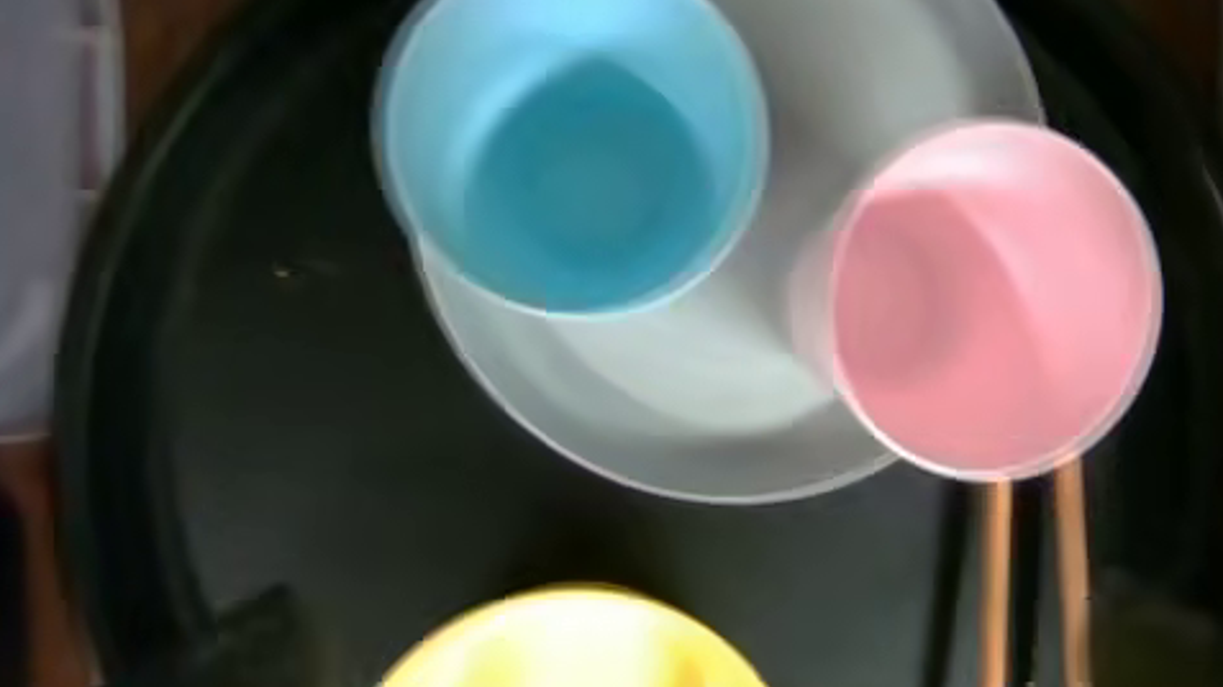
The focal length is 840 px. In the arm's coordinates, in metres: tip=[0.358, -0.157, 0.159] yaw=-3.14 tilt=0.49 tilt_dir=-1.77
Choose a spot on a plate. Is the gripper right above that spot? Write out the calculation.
Plate: pixel (657, 416)
Where the gripper would land: (654, 450)
Error right in the picture ~ 0.002 m
Error up in the picture ~ 0.009 m
Picture right, in the arm's axes = (cos(yaw), sin(yaw)) = (cos(-3.14), sin(-3.14)) = (-1.000, -0.002)
Picture up, in the arm's axes = (-sin(yaw), cos(yaw)) = (0.002, -1.000)
Move = error right * picture right + error up * picture up = 0.002 * (-1.000, -0.002) + 0.009 * (0.002, -1.000) = (-0.002, -0.009) m
Target = tip + move = (0.358, -0.157) + (-0.002, -0.009) = (0.356, -0.166) m
Length of the move = sqrt((-0.002)**2 + (-0.009)**2) = 0.009 m
Lined up (within 0.02 m)? 0.009 < 0.02, so yes
